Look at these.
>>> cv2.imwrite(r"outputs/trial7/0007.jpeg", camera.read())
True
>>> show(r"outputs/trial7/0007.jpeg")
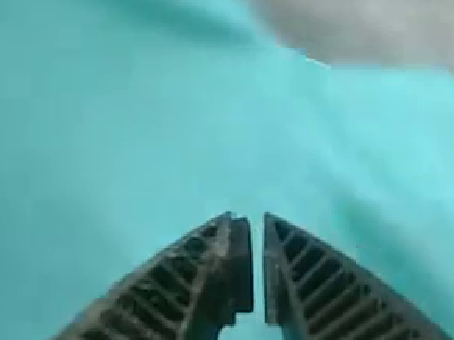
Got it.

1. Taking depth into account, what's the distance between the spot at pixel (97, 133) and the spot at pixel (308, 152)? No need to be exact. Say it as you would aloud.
Five centimetres
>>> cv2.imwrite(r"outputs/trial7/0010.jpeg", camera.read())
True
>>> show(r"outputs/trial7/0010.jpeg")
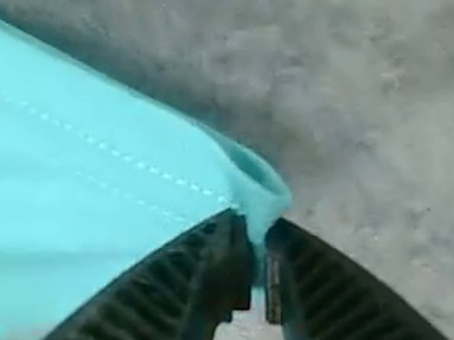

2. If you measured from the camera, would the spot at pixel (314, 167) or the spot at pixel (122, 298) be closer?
The spot at pixel (122, 298)
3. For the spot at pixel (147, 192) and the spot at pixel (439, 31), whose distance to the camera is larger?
The spot at pixel (147, 192)
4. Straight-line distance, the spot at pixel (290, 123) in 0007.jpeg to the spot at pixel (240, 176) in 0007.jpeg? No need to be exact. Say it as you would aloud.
Two centimetres
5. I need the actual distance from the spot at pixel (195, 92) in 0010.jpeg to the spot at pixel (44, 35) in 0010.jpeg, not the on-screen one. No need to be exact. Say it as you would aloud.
Three centimetres
